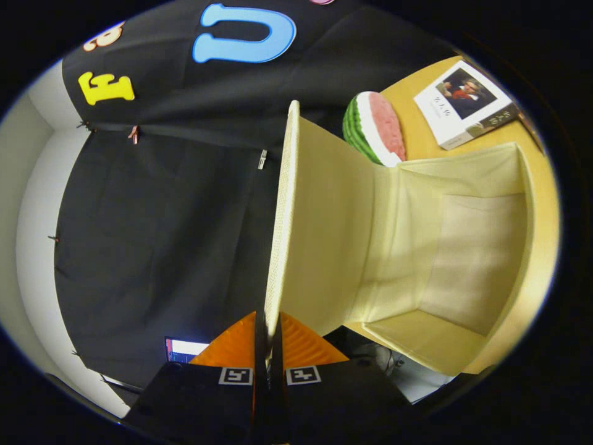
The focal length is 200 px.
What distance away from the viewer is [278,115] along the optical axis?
76.2 centimetres

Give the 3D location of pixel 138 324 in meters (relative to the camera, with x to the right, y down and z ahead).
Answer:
(-0.782, 0.593, 0.662)

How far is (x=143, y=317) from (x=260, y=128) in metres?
1.216

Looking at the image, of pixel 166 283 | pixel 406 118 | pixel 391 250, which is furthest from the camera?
pixel 166 283

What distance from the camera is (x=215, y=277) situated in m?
0.845

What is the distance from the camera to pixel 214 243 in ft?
2.804

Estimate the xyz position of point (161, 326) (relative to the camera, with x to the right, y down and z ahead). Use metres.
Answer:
(-0.652, 0.598, 0.714)

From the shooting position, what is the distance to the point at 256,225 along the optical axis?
0.927 metres

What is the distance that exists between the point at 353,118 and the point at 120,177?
1.032 meters

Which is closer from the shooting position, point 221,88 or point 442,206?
point 442,206

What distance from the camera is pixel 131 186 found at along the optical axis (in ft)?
2.361

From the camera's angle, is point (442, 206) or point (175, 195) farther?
point (175, 195)

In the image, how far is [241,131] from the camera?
2.824 ft

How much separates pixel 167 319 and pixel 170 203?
0.658m

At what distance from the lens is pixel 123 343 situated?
23.17 inches

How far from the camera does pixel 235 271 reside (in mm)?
878

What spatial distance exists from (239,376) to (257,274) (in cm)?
88.1

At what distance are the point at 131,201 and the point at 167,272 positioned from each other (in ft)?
1.431

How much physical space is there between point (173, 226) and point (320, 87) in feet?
2.992

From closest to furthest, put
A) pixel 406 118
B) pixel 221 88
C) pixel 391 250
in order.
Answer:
pixel 391 250, pixel 406 118, pixel 221 88

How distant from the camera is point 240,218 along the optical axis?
90.1 cm

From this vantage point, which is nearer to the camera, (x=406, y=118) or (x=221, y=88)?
(x=406, y=118)

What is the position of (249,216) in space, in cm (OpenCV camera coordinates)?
(-21.8, -3.2, 92.1)
